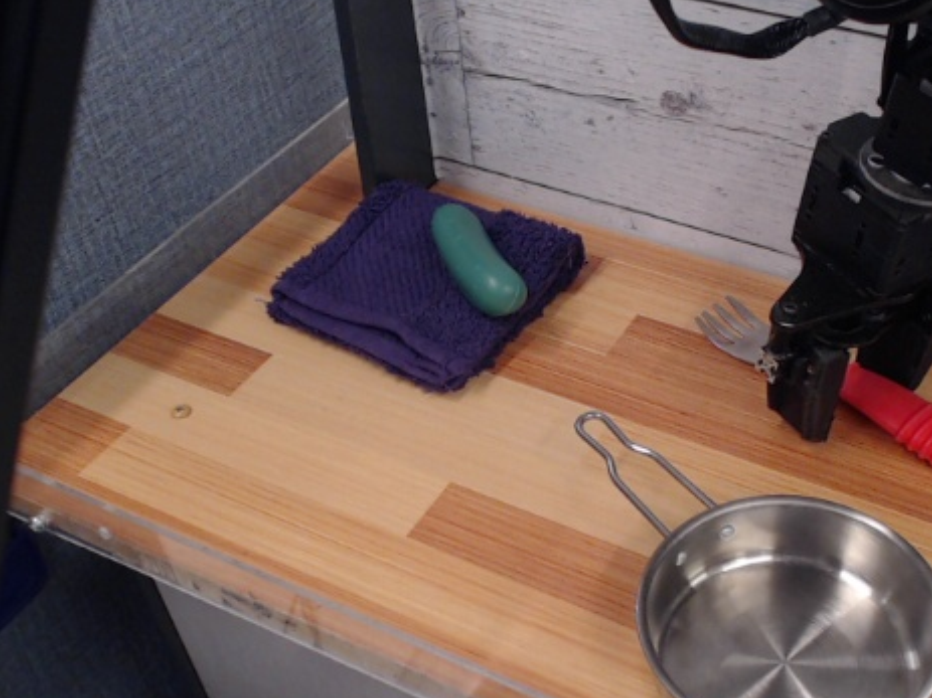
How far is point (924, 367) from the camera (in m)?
0.484
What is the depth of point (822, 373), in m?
0.433
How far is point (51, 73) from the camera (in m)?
0.139
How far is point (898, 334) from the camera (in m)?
0.485
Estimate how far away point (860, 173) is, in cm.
41.0
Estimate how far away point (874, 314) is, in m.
0.453
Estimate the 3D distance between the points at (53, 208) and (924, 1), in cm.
22.3
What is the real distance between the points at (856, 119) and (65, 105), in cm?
33.3
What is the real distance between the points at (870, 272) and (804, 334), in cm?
3.1
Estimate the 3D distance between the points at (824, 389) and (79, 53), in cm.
33.0
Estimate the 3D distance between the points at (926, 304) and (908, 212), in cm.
7.0
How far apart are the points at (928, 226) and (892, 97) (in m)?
0.048
